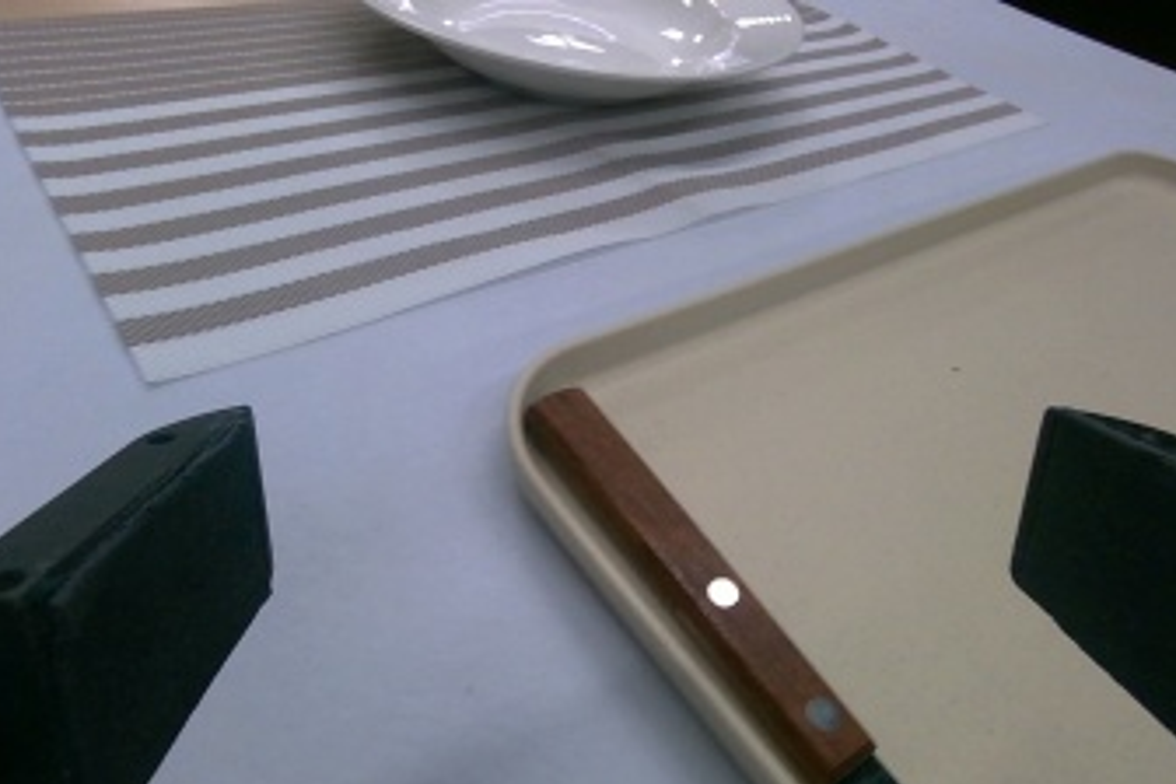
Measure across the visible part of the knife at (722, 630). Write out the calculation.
Real size ≈ 1.4 cm
Edges: (703, 646), (757, 602)
Apparent size = √((757 - 703)² + (646 - 602)²) = 70 px
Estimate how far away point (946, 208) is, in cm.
31.6
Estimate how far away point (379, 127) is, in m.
0.291
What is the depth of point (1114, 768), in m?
0.147
